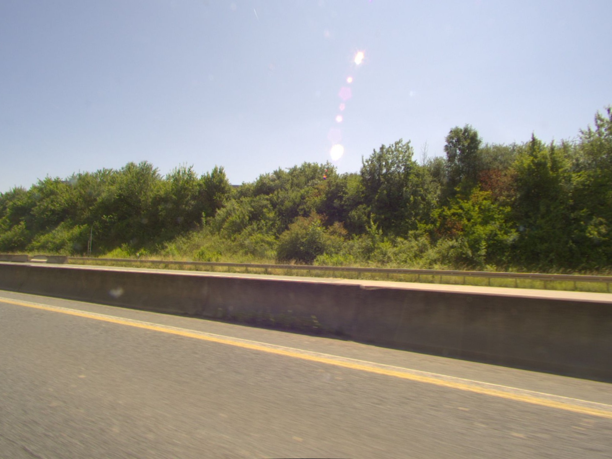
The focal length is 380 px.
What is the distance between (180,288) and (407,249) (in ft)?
74.5

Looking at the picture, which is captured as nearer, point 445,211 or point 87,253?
point 445,211

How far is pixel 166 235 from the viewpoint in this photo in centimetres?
4679

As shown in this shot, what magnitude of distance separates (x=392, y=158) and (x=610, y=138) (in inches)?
611

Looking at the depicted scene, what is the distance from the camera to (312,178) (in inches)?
1700

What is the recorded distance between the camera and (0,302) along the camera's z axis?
918cm

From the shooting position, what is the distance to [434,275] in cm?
2262

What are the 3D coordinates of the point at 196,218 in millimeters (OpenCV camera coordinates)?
(-13699, -1341, 47011)

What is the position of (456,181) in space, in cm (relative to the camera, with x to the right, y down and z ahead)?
(1300, -395, 3268)

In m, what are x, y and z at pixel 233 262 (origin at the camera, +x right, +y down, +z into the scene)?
(-6.07, 2.67, 31.20)

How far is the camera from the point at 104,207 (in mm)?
54905

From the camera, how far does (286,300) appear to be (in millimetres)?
6683

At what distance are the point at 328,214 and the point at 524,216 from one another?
1606 centimetres

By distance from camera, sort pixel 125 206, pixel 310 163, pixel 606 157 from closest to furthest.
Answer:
pixel 606 157 < pixel 310 163 < pixel 125 206

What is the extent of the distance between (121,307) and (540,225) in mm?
26024

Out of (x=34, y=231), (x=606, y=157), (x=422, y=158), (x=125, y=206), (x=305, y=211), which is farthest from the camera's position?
(x=34, y=231)

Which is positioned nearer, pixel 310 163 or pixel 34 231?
pixel 310 163

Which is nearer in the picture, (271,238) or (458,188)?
(458,188)

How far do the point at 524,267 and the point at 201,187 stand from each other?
126 feet

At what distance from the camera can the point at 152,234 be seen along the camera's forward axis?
156ft

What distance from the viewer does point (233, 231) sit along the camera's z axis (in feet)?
136

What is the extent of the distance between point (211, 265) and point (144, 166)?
85.3ft

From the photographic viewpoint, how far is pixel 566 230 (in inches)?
963
